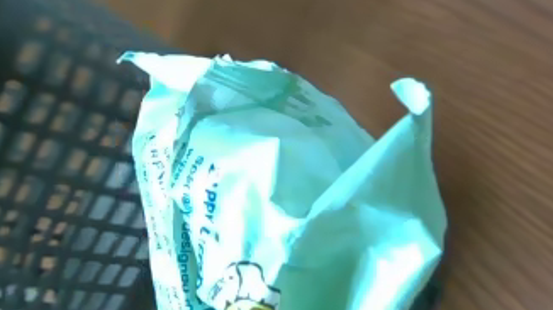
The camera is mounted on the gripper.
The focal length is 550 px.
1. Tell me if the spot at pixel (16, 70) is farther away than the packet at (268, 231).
Yes.
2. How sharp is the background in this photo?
Blurry and out of focus
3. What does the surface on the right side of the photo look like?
It looks like a brown wooden surface with visible grain.
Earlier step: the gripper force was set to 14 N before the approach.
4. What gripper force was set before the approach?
The gripper force was set to 14 N.
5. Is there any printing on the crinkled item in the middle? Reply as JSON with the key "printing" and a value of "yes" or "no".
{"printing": "yes"}
